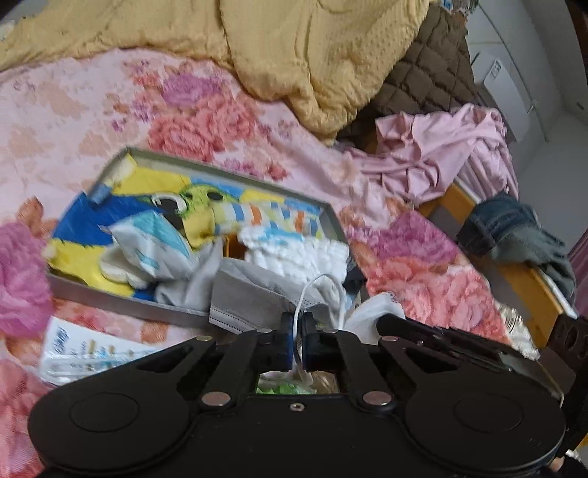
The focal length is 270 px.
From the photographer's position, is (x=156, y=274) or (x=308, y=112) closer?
(x=156, y=274)

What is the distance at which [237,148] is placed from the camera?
48.3 centimetres

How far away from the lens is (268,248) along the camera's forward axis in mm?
259

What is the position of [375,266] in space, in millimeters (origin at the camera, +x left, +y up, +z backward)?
(-122, -20, -418)

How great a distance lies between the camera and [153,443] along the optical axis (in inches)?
1.56

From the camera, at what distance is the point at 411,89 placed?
24.22 inches

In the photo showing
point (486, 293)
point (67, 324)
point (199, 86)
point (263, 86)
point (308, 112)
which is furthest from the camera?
point (308, 112)

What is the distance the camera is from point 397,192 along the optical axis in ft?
1.704

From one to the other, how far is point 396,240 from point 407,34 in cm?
61.5

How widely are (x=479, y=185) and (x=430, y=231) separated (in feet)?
0.877

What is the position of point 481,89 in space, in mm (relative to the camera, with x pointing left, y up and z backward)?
(-1050, 933, -1096)

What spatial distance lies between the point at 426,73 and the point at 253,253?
73.0cm

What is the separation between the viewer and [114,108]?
1.182ft

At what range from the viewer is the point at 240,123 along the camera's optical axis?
0.507 metres

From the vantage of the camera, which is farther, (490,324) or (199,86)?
(199,86)

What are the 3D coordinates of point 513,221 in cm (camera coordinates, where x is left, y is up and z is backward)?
(-38.9, 5.7, -38.2)

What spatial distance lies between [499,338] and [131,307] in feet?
1.461

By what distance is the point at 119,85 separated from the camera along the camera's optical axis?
0.378 m

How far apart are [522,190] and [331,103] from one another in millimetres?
2472

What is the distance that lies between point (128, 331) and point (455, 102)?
103.1cm

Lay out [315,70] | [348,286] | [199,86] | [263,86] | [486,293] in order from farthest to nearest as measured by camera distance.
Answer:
[315,70]
[263,86]
[199,86]
[486,293]
[348,286]

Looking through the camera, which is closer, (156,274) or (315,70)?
(156,274)

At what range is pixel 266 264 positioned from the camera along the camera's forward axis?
25.2 centimetres
